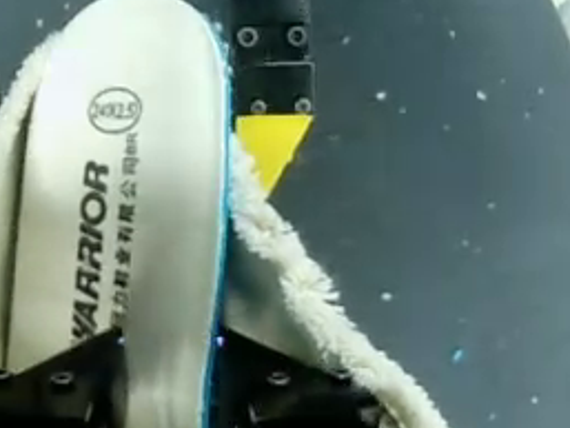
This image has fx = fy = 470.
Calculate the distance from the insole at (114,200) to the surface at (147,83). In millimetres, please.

32mm.

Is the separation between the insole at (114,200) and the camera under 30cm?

Yep.

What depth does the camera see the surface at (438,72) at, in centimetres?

17.7cm.

